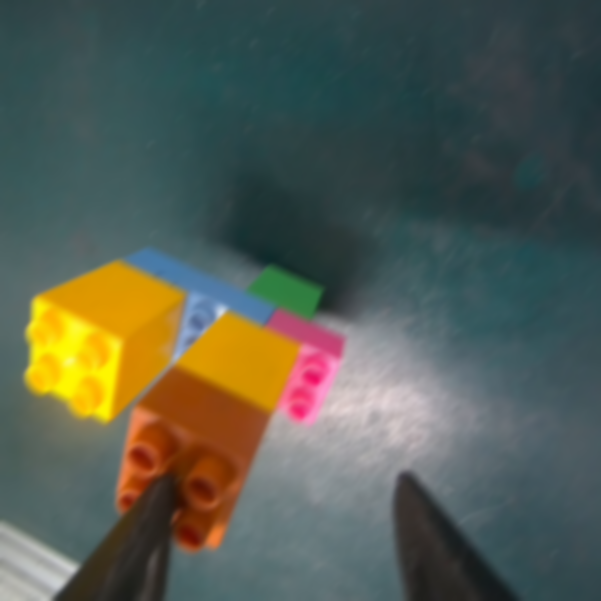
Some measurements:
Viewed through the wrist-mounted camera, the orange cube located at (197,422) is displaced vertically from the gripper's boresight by 1.7 cm up.
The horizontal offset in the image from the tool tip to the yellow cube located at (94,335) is 5.8 cm to the left.
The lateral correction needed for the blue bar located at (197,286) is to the left.
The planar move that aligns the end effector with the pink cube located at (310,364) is 1.3 cm to the right and 0.2 cm up.
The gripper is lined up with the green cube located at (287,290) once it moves 0.6 cm to the right and 0.8 cm up.
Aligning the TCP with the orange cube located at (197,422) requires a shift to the left.
